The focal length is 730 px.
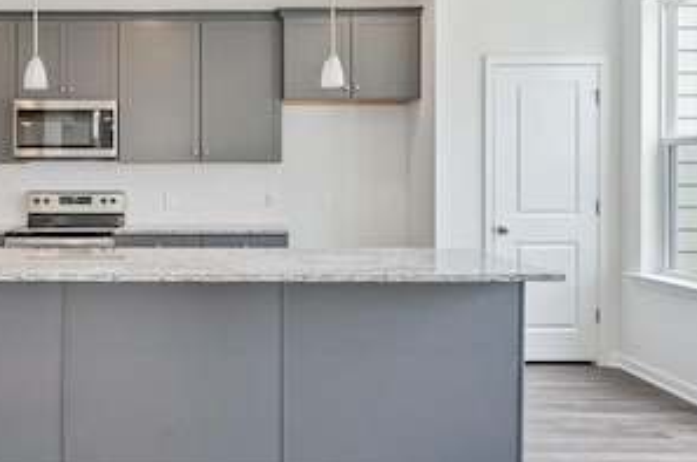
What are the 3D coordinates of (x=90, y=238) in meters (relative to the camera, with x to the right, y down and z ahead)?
(-1.79, 0.05, 4.85)

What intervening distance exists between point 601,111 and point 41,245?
12.5 ft

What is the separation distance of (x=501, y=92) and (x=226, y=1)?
207cm

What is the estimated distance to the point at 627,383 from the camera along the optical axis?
488 cm

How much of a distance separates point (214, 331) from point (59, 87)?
2806mm

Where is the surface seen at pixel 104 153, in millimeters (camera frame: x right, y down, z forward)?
(-1743, -550, 4979)

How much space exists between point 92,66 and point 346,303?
9.76 feet

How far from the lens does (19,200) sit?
5.18 m

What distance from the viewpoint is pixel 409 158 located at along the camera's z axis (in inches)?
220

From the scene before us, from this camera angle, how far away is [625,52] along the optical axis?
5.07 meters

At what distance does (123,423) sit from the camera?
296 centimetres

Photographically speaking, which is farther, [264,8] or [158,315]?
[264,8]

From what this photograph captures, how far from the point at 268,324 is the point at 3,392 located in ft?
3.73

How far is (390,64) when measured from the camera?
520 cm

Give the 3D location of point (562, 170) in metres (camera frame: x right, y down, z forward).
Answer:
(1.35, -0.41, 5.12)

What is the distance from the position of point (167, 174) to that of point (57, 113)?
0.94m

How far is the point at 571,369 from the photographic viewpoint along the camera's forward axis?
516 centimetres

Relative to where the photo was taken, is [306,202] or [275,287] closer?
[275,287]

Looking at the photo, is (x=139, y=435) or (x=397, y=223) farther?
(x=397, y=223)

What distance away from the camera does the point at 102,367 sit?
2927 mm

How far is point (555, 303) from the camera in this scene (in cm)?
522
